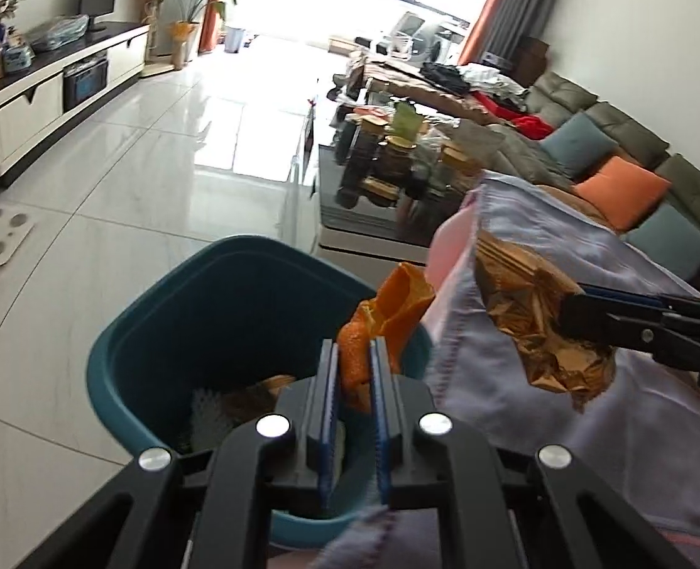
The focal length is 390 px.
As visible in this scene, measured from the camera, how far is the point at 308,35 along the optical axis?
12.715 feet

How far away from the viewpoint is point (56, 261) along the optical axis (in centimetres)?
95.9

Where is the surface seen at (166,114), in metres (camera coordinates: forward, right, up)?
(1.866, -1.049, 0.939)

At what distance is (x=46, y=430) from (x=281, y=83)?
9.397 ft

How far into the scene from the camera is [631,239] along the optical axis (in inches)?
55.69

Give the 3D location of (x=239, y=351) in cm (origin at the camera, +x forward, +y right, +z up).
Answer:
(34.5, -10.1, -6.2)

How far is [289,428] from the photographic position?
3.00 inches

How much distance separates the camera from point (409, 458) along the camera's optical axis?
0.240ft

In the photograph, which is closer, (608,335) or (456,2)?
(608,335)

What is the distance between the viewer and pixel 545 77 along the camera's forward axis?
2.492 m

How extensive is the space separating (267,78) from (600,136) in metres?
2.501

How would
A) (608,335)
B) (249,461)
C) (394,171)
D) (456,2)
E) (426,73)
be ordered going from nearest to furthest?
(249,461), (608,335), (394,171), (426,73), (456,2)

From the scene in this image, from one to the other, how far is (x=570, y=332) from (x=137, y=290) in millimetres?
1122

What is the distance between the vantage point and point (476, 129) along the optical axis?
1.063m

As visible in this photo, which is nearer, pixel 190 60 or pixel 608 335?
pixel 608 335

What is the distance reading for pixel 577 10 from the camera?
2.335 metres

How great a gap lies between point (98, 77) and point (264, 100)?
3.819 feet

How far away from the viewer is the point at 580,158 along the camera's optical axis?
1852mm

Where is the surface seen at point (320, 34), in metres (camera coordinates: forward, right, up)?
(3.908, -0.365, 2.947)

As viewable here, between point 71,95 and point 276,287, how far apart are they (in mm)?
1852

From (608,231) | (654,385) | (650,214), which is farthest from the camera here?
(650,214)

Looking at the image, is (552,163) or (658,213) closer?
(658,213)

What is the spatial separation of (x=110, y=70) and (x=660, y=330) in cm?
247.4
